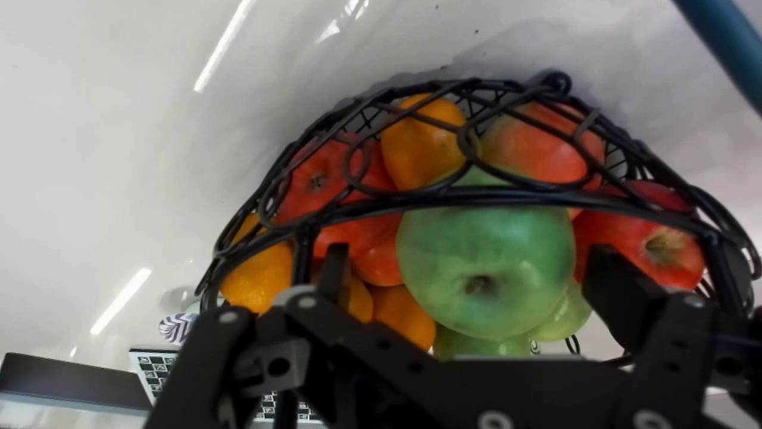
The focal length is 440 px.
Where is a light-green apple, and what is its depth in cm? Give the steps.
Location: (486, 269)
Edge pixels: (402, 275), (572, 271)
Size in pixels = sqrt((572 - 402)**2 + (275 - 271)**2) = 170 px
Physical size ~ 6.5 cm
Distance = focal length * physical size / size in pixels = 440 * 6.5 / 170 = 16.8 cm
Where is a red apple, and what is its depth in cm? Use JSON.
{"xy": [667, 245], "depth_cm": 21.7}
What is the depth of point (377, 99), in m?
0.225
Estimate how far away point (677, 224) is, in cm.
16.3
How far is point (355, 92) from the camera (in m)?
0.254
